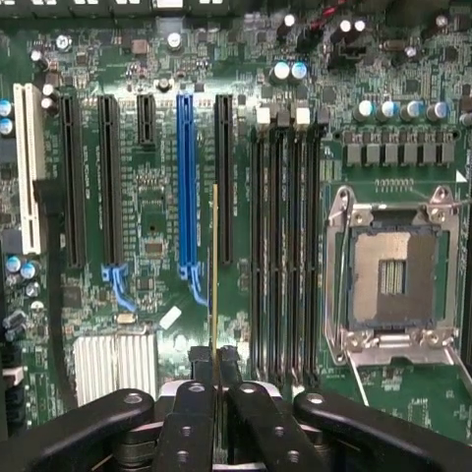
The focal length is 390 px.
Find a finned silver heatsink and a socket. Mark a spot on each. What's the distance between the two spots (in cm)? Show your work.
Finned silver heatsink: at (114, 364), depth ~ 21.6 cm
Socket: at (391, 275), depth ~ 22.0 cm
Offset in the image plane ~ 16.5 cm
Depth offset = 22.0 - 21.6 = 0.4 cm
Straight-line distance = sqrt(offset in the image plane**2 + depth offset**2) = sqrt(16.5**2 + 0.4**2) = 16.5 cm
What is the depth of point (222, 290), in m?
0.22
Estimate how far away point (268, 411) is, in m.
0.10
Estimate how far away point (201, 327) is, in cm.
22.2
